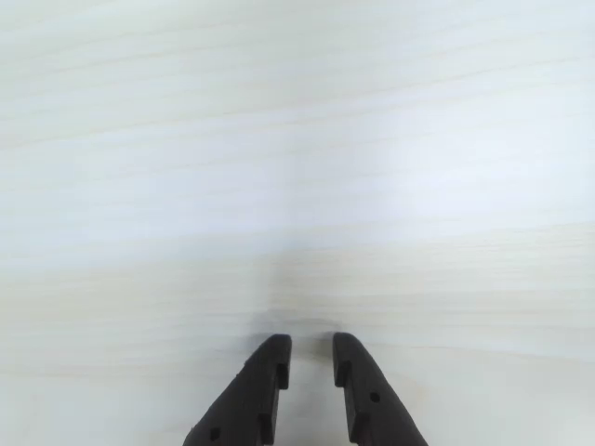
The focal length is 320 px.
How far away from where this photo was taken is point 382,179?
121 millimetres

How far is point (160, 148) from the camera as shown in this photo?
13.5 centimetres

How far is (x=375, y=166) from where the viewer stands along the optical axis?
0.399 feet

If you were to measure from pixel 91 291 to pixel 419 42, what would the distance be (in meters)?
0.164

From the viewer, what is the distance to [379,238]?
12.2 centimetres

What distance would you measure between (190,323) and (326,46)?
122 millimetres

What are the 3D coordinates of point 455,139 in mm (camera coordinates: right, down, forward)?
(67, -38, 118)

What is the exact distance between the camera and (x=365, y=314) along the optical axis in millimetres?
122

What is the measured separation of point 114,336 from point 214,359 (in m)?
0.045

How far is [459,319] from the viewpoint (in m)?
0.118

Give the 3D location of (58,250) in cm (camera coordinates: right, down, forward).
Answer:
(-9.3, 0.3, 14.2)

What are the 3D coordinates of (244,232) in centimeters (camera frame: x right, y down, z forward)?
(-1.1, -0.5, 13.0)

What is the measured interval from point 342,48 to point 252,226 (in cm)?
7.6

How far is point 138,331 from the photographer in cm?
13.6

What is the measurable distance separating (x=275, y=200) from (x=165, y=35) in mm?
83

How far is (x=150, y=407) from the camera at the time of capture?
0.135 m

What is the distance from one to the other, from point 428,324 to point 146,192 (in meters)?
0.122

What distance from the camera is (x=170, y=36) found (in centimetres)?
13.4
